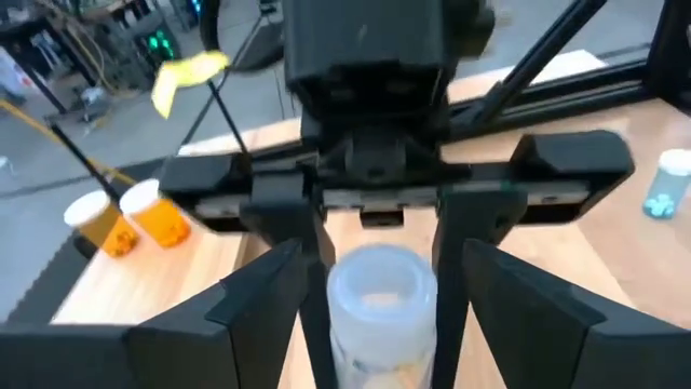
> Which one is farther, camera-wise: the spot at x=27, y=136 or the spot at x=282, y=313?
The spot at x=27, y=136
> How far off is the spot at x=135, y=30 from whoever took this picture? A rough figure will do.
~3.9 metres
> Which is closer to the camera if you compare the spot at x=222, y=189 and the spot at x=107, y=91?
The spot at x=222, y=189
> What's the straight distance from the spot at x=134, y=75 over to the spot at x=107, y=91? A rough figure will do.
~0.4 metres
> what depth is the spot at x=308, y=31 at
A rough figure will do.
~0.1 metres
